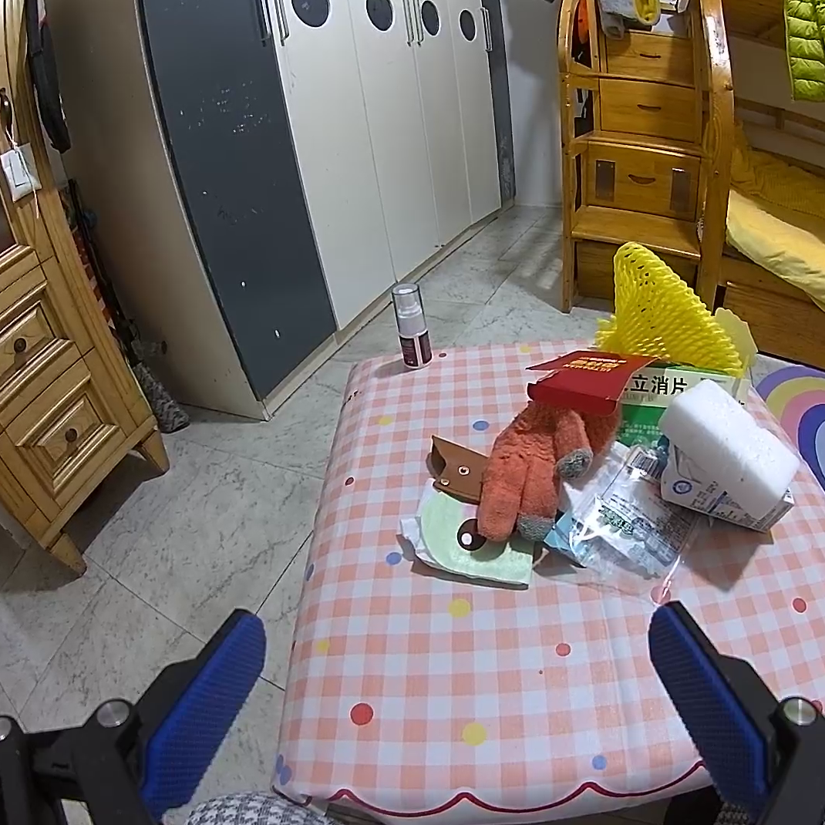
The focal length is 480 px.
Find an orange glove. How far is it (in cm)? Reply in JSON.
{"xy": [545, 445], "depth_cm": 35.4}
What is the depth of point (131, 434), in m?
0.975
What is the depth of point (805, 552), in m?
0.307
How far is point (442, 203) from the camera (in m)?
1.753
